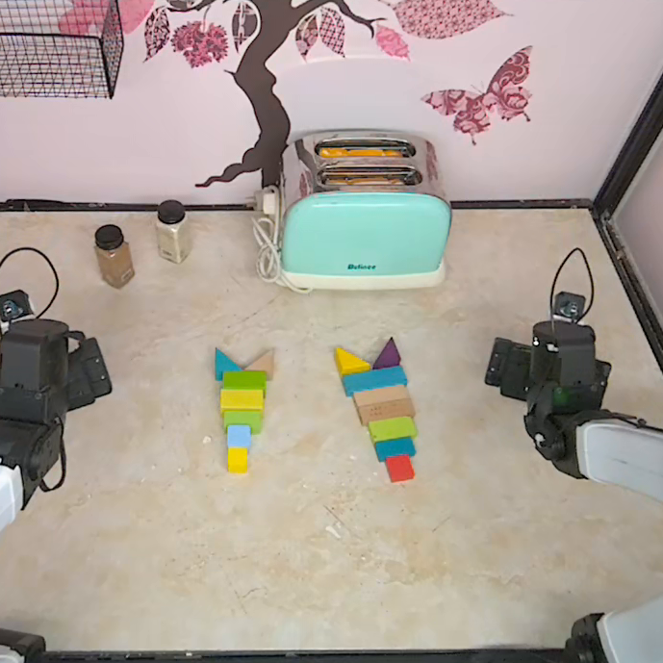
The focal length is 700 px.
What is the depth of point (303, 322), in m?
1.091
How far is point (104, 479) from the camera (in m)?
0.924
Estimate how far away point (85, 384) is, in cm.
78.4
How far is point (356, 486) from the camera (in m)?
0.914
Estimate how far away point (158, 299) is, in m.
1.116
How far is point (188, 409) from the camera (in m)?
0.986
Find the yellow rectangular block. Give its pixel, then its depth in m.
(230, 401), 0.968 m
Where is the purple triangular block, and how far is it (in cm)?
(388, 358), 101.1 cm
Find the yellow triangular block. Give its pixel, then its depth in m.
(344, 363), 1.008 m
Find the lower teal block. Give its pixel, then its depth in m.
(387, 448), 0.943 m
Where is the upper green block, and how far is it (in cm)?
(232, 382), 101.6 cm
